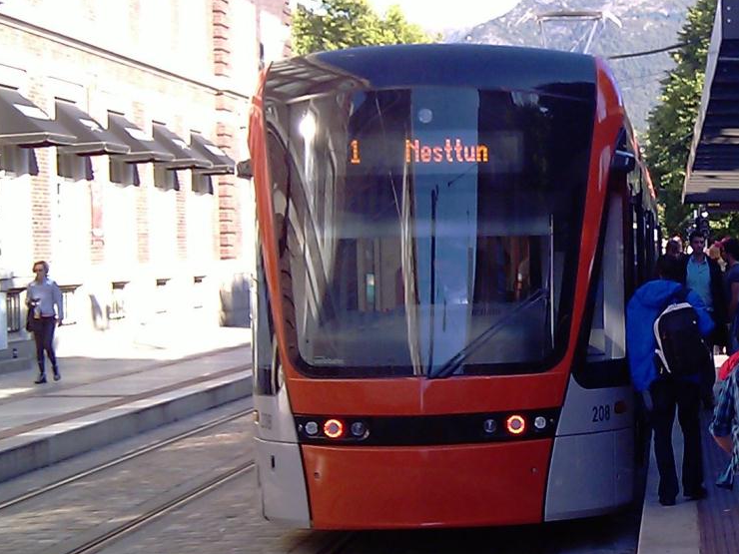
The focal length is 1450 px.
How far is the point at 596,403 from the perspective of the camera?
29.0 feet

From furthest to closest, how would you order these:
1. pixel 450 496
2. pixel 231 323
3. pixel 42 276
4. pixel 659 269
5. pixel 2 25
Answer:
pixel 231 323
pixel 2 25
pixel 42 276
pixel 659 269
pixel 450 496

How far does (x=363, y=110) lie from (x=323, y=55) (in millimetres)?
738

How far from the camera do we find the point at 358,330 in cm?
872

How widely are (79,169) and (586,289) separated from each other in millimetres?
23106

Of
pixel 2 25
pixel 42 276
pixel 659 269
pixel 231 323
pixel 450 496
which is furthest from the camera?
pixel 231 323

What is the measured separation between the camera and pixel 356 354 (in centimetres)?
871

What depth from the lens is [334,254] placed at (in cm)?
887

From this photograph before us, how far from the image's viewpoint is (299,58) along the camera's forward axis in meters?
9.72

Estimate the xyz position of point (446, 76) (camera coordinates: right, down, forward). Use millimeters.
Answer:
(487, -1264, 9111)

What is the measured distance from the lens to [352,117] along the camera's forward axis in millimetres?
9050

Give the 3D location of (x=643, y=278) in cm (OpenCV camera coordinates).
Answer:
(255, 2, 1339)

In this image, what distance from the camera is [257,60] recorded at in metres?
43.7

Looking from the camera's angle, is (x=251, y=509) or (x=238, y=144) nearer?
(x=251, y=509)

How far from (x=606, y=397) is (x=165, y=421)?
10151 mm

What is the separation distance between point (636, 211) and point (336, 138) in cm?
292

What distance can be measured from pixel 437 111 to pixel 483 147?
1.20 feet

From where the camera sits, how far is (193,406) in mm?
19269

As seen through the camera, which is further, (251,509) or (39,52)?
(39,52)

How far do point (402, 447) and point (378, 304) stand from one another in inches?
34.4

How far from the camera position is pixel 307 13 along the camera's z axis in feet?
201

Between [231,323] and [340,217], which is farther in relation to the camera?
[231,323]

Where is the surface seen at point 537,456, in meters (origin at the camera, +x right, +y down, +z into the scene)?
(1.00, 1.07, 8.60)
